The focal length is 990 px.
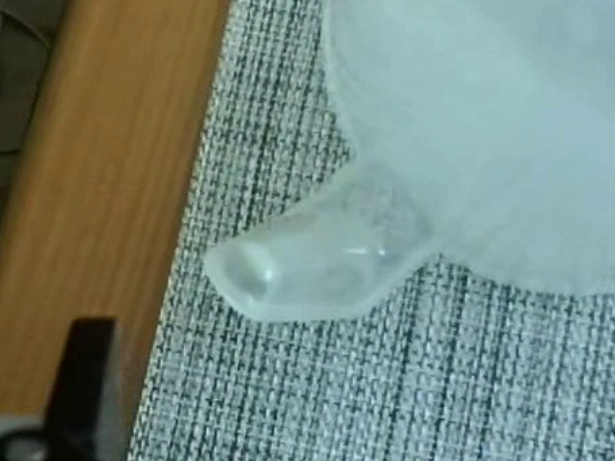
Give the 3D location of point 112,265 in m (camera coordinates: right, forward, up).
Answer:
(-0.051, 0.255, -0.009)

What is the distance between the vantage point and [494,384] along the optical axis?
0.829 ft

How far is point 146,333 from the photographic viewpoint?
0.830ft

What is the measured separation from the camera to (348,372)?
0.828 ft

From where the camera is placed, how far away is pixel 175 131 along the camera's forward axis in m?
0.260

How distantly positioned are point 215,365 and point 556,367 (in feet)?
0.278

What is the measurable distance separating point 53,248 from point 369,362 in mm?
87

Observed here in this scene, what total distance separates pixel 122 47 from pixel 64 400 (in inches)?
6.06

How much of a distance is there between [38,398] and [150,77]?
89 millimetres

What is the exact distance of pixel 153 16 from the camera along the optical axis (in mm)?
264

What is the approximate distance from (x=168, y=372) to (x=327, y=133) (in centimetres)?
7.4

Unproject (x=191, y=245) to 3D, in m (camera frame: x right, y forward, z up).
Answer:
(-0.030, 0.254, -0.004)

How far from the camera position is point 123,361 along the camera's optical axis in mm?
252

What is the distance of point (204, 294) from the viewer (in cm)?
25.4

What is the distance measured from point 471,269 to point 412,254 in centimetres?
1.5

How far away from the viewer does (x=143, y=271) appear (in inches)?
10.03

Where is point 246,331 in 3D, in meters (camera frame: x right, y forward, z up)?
(-0.016, 0.253, -0.026)

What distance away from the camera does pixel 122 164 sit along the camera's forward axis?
25.8cm
